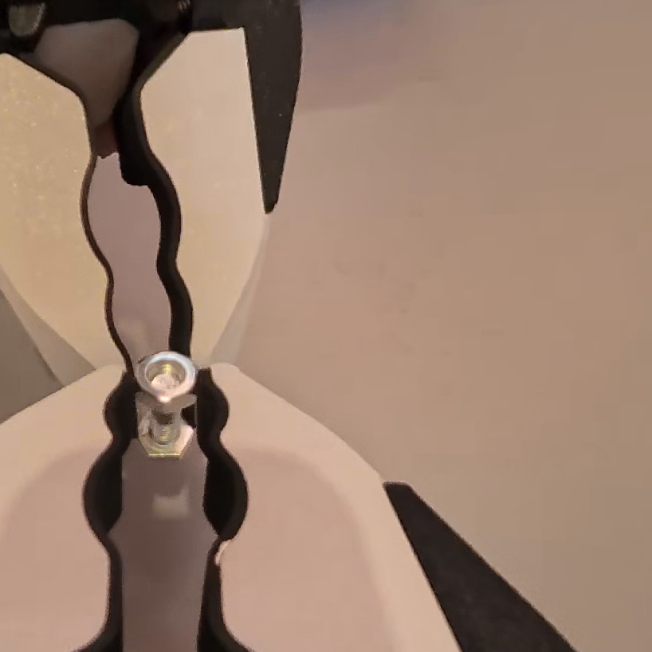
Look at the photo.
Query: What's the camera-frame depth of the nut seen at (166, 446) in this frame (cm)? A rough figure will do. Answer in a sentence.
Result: Relative to the camera, the nut seen at (166, 446) sits at a depth of 15cm.
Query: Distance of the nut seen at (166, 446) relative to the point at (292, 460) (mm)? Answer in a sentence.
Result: The real-world distance between the point at (292, 460) and the nut seen at (166, 446) is approximately 65mm.
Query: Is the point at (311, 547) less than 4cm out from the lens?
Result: No.
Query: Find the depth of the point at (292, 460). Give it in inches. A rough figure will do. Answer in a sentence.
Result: The depth of the point at (292, 460) is 4in.
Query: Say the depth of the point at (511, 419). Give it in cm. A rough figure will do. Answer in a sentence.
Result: The point at (511, 419) sits 31cm from the camera.
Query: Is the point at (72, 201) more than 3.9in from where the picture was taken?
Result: Yes.
